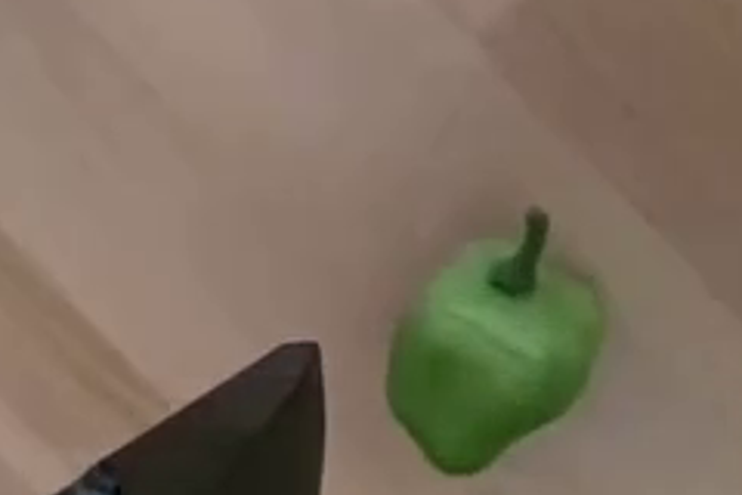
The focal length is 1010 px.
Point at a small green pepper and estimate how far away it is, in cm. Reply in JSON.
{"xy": [496, 344], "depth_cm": 14.3}
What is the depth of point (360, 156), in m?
0.170
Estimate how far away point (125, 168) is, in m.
0.189
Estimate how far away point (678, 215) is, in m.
0.154
